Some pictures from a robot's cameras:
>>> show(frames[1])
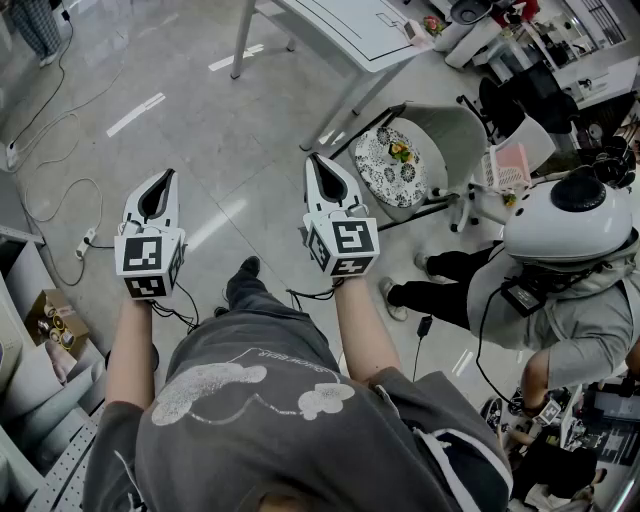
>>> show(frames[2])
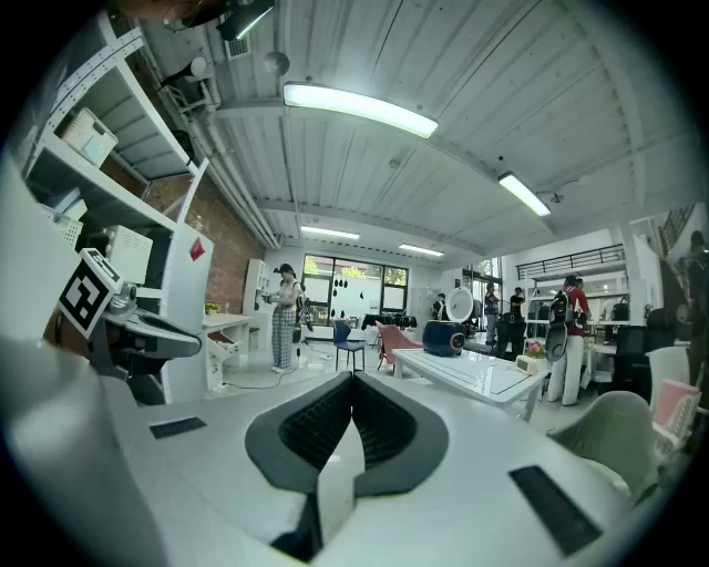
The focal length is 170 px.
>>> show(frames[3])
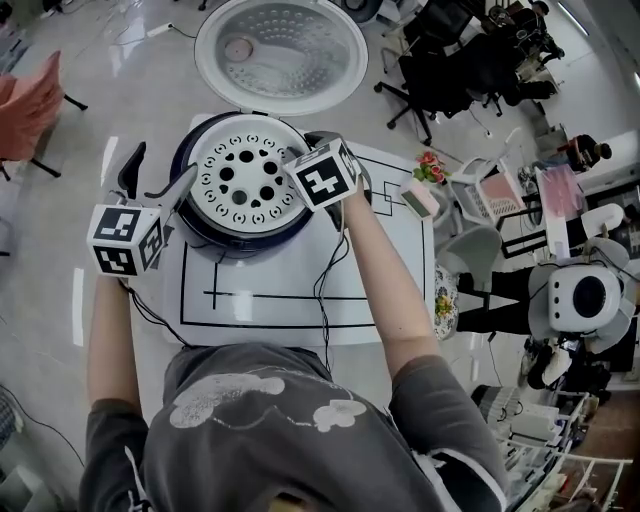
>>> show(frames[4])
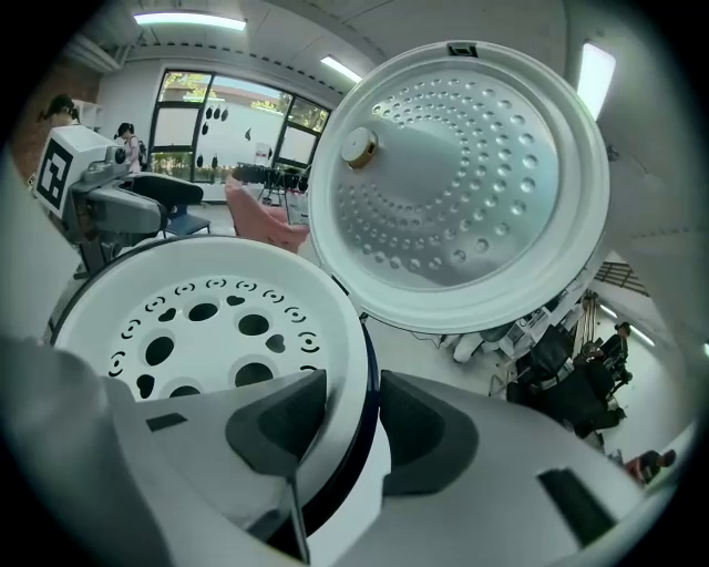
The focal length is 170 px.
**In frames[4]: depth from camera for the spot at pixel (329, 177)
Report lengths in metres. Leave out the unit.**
0.18

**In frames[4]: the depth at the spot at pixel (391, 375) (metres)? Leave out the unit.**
0.10

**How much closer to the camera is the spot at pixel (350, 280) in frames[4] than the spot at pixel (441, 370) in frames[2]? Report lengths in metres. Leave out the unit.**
0.58

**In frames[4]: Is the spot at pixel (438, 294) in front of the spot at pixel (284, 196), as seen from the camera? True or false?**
True

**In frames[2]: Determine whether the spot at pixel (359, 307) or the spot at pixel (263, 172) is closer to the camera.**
spot at pixel (263, 172)

